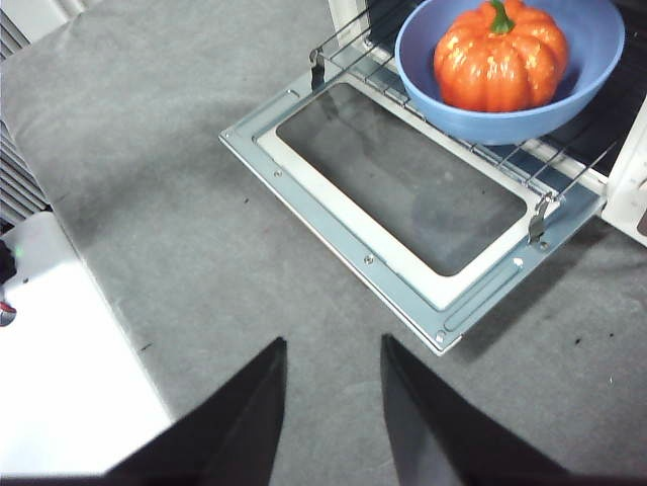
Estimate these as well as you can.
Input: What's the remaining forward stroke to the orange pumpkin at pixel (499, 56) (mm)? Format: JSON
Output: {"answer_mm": 195}
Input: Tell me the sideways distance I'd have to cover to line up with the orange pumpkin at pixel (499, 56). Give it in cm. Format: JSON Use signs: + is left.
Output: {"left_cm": -10.1}
